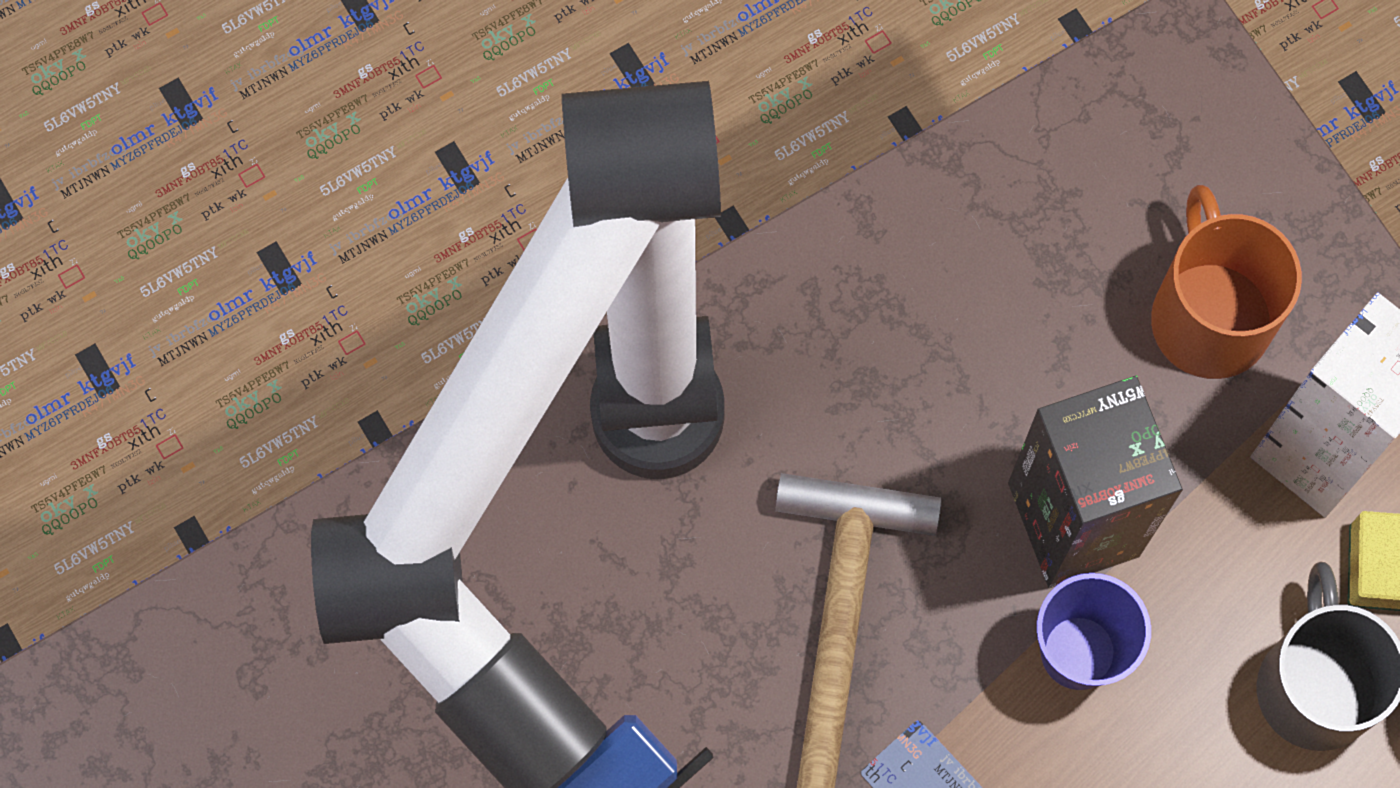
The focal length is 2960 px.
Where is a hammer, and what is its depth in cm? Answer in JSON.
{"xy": [844, 597], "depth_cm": 198.7}
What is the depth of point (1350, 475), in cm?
192.6
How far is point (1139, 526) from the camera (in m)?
1.904
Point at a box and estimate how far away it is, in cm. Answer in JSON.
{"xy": [1093, 481], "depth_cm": 183.3}
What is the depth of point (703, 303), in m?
2.070
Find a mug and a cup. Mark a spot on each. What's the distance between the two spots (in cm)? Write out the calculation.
Mug: pixel (1329, 671), depth ≈ 199.4 cm
Cup: pixel (1092, 631), depth ≈ 200.2 cm
Difference in the image plane ≈ 16.1 cm
Depth difference = 200.2 - 199.4 = 0.8 cm
Straight-line distance = sqrt(difference in the image plane^2 + depth difference^2) = sqrt(16.1^2 + 0.8^2) = 16.1 cm
